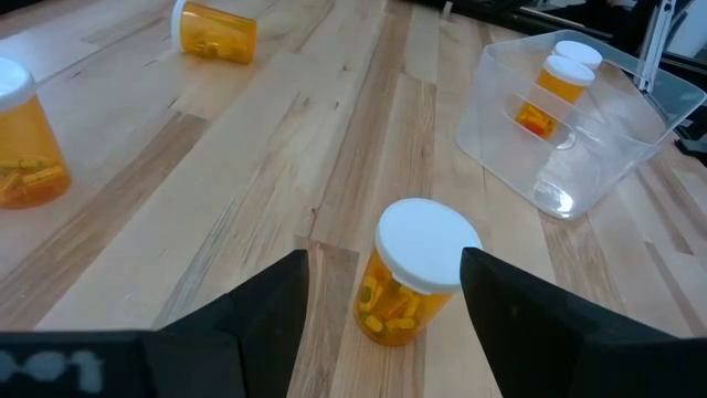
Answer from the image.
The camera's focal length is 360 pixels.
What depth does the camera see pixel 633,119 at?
33.5 cm
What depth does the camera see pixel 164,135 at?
25.9 cm
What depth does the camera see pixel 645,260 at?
27.7 cm
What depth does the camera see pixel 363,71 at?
39.3 cm
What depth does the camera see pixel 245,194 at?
23.8 cm
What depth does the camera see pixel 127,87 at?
28.8 cm
